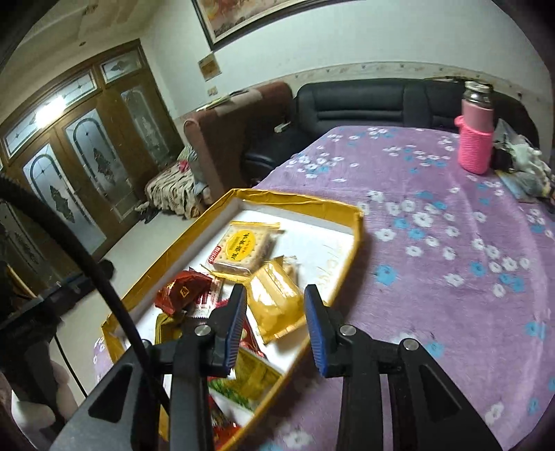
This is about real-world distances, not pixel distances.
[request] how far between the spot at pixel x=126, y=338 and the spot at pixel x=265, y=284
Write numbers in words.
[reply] nine inches
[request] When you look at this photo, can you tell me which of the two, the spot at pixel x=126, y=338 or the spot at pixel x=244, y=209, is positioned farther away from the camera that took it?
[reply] the spot at pixel x=244, y=209
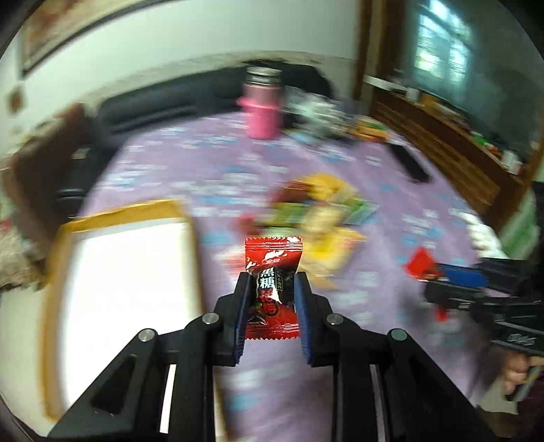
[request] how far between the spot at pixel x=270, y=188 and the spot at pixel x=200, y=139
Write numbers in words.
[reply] twelve inches
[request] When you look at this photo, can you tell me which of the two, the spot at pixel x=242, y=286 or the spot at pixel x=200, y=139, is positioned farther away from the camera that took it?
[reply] the spot at pixel x=200, y=139
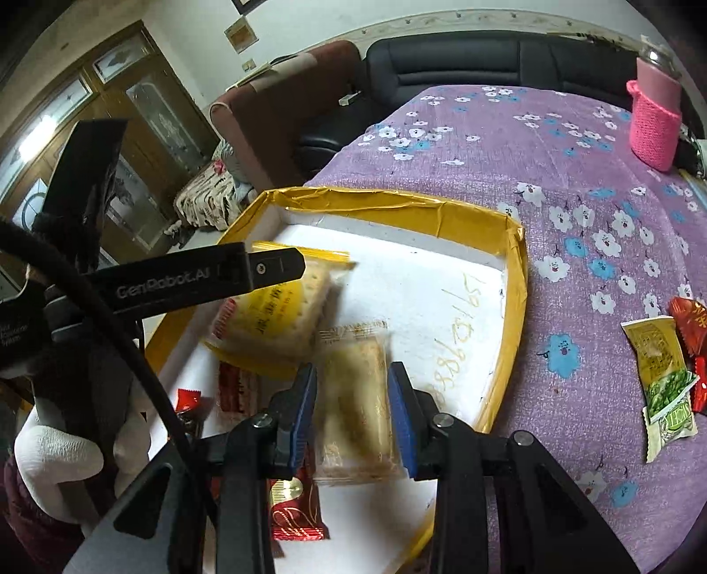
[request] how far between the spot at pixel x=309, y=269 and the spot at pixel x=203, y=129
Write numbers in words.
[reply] one hundred twenty-six inches
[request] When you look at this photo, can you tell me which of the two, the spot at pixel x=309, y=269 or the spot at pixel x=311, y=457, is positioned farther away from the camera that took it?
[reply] the spot at pixel x=309, y=269
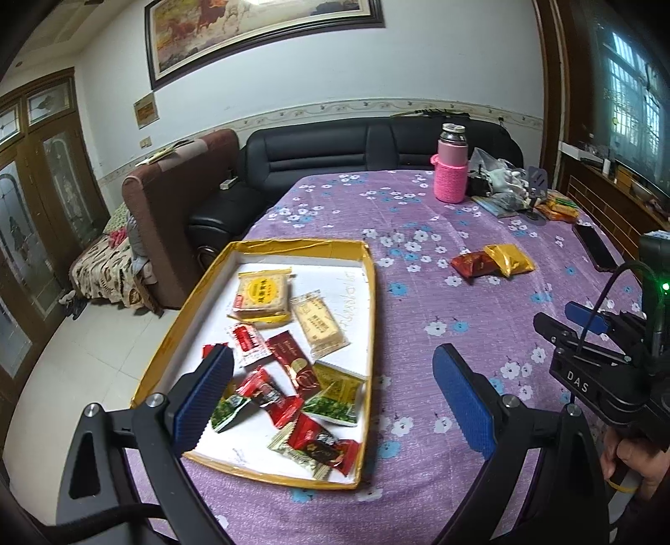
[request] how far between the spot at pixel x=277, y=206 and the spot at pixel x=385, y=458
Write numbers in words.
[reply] twenty-two inches
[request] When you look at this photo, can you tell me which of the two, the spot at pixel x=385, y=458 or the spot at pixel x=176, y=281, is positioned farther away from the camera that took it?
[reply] the spot at pixel x=176, y=281
